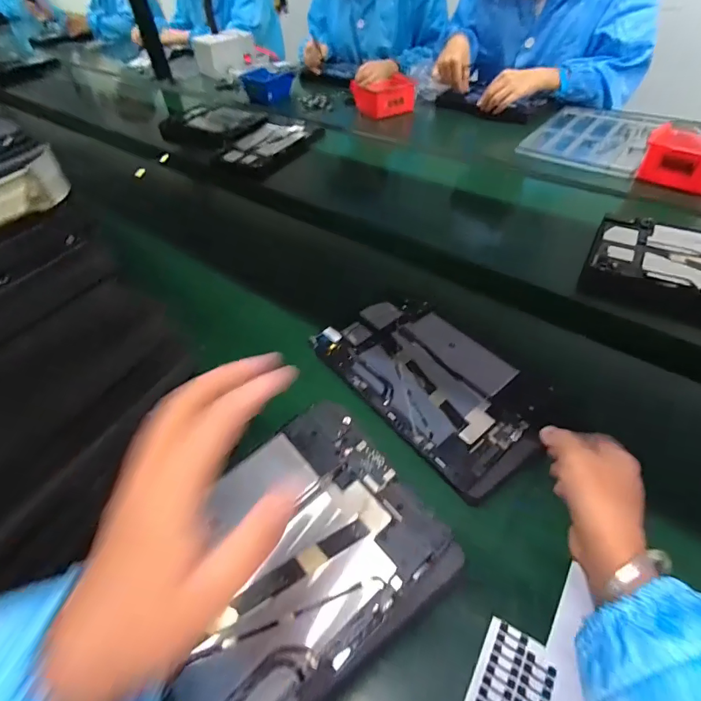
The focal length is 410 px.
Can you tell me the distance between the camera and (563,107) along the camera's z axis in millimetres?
935

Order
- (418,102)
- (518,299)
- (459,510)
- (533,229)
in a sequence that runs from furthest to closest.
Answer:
(533,229)
(418,102)
(518,299)
(459,510)

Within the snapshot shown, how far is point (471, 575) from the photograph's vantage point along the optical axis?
0.347m

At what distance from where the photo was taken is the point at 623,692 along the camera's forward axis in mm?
209

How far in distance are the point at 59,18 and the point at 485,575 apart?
2.945 meters

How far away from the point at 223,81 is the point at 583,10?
97.0 centimetres

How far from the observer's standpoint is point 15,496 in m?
0.272

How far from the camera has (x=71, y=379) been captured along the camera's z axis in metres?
0.259

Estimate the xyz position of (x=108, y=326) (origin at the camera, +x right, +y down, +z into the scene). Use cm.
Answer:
(-15.0, -1.5, 25.8)

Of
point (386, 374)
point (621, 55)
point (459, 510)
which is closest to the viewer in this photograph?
point (459, 510)

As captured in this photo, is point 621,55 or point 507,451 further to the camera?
point 621,55

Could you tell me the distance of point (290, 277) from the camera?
80.7cm

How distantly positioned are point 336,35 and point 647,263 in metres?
1.194

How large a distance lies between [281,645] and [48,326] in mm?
227

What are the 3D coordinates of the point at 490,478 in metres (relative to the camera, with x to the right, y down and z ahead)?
(0.125, 0.113, 0.379)

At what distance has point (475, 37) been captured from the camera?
3.318ft

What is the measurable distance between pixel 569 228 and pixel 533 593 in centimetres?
111.1

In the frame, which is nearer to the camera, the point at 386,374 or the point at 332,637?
the point at 332,637

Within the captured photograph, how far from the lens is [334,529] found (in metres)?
0.296

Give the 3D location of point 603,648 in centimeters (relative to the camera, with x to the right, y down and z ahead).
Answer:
(12.9, 15.0, 22.2)

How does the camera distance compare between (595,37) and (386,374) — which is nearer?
(386,374)

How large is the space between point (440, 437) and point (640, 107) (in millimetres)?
2006

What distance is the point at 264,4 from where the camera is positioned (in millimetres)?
1512
